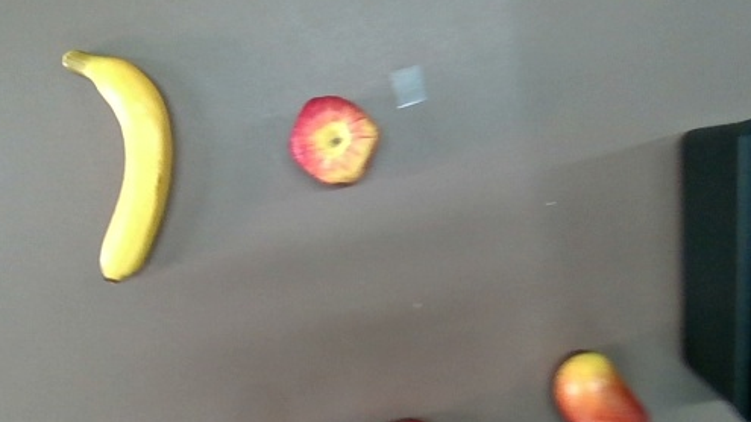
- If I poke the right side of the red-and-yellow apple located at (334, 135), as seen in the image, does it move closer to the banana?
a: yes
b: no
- a
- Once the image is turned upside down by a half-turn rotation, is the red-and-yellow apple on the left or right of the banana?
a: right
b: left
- b
